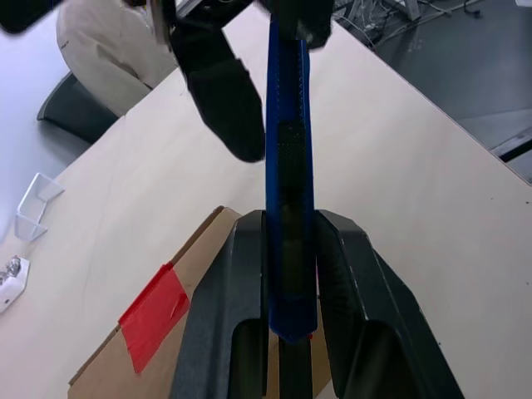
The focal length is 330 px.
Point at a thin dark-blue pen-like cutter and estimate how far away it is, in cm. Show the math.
Position in the image: (288, 167)
Edge pixels: (286, 39), (292, 341)
Apparent span = sqrt((292 - 286)^2 + (341 - 39)^2) = 302 px
Physical span ≈ 9.3 cm
Distance from the camera = focal length * physical span / apparent span = 330 * 9.3 / 302 = 10.2 cm
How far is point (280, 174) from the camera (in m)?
0.094
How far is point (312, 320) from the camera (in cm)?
9.0
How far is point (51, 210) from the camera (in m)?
0.755
